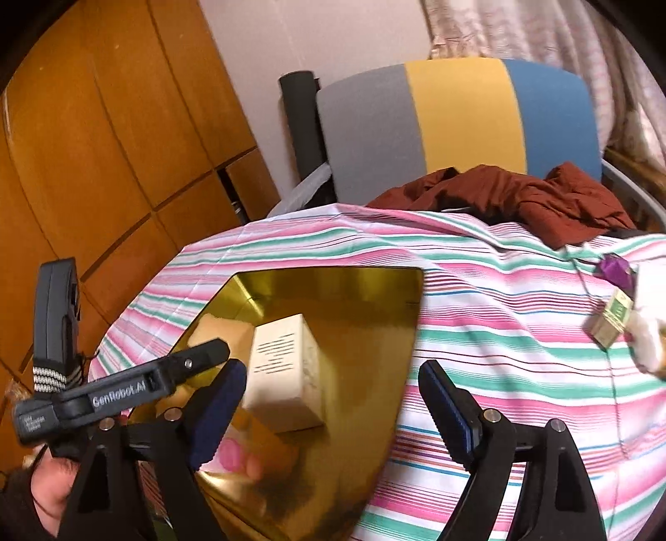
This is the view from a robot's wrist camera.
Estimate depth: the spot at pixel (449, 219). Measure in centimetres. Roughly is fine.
35 centimetres
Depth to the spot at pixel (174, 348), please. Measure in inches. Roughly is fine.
11 inches
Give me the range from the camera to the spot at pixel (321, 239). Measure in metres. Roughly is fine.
0.44 metres
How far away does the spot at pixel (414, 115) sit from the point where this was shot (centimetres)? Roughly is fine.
69 centimetres
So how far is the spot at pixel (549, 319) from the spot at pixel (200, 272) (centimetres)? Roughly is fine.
63 centimetres
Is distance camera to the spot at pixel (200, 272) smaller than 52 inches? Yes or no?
yes
